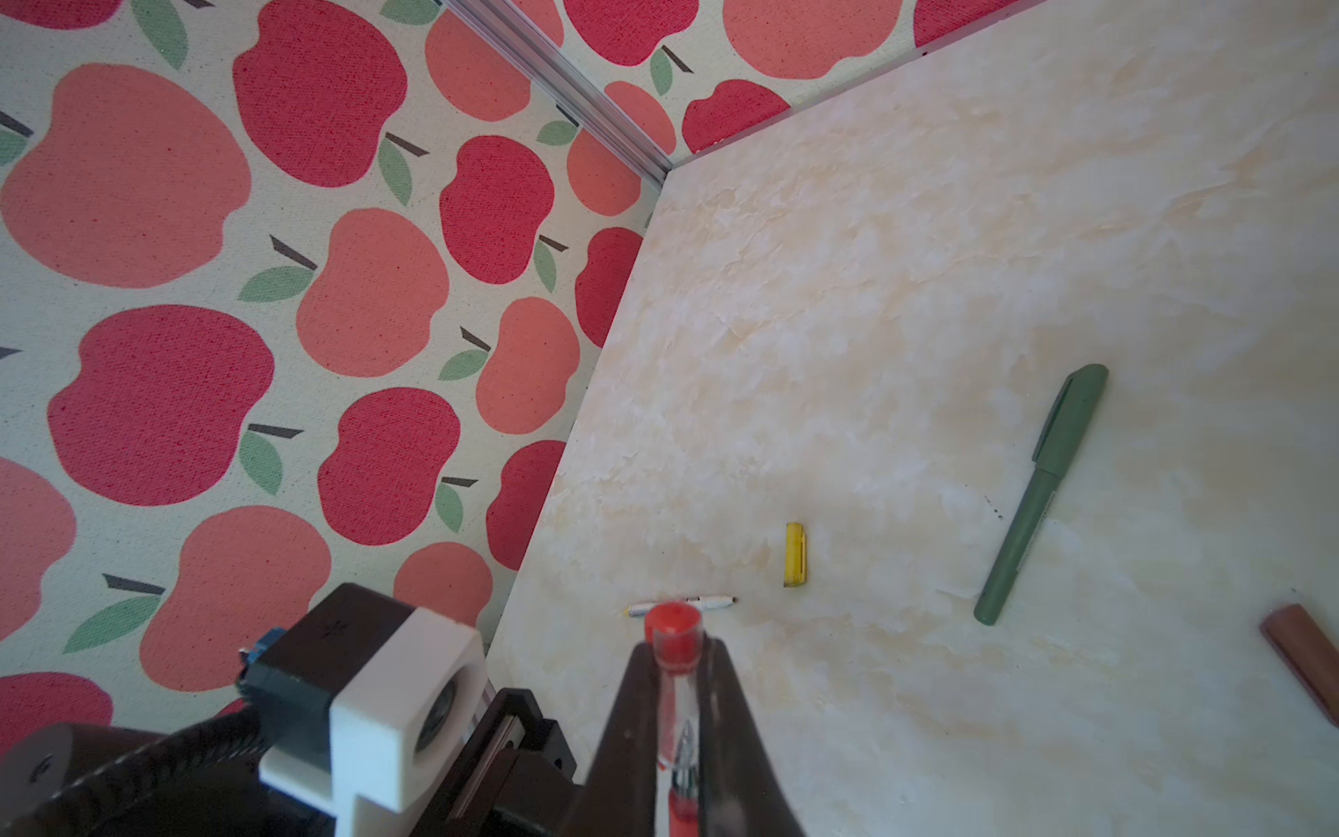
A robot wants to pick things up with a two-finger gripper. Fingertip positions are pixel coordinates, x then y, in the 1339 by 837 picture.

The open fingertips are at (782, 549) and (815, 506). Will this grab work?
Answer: No

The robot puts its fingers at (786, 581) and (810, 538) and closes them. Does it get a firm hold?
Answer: No

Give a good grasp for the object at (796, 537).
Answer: [[769, 556], [831, 550]]

